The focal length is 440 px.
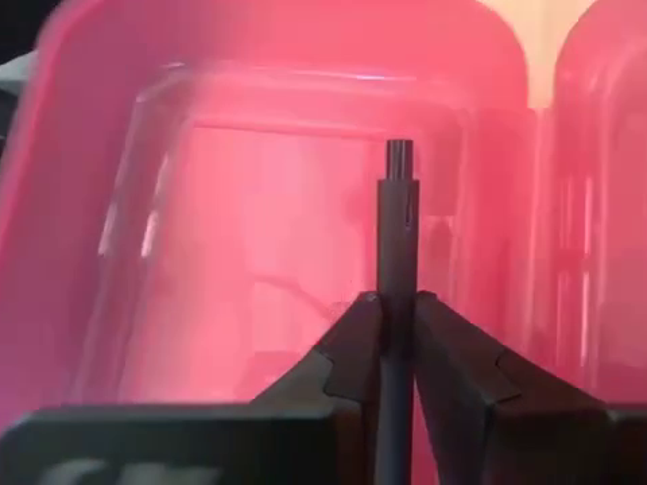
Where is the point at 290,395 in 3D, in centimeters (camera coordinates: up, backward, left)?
(-2.1, -6.0, 0.4)

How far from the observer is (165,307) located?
0.153 metres

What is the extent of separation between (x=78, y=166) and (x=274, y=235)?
2.48 inches

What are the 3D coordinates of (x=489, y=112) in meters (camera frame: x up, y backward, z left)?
(0.041, -0.133, -0.052)

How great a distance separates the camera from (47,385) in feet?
0.465

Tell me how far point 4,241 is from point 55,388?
0.051m

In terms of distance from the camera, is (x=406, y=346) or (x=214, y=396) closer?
(x=406, y=346)

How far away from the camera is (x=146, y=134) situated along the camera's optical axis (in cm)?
15.6

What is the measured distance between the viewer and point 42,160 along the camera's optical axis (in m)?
0.131

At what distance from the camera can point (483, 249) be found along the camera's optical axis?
0.126 meters

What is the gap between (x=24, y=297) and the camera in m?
0.131

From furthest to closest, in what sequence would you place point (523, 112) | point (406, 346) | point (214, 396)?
point (214, 396)
point (523, 112)
point (406, 346)

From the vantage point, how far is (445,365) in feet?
0.252

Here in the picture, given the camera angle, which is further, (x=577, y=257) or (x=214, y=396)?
(x=214, y=396)

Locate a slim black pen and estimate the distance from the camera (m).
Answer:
[395,282], 0.098 m

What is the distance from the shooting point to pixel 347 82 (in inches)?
5.75

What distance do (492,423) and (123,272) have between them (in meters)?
0.134

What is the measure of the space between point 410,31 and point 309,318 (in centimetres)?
9.5
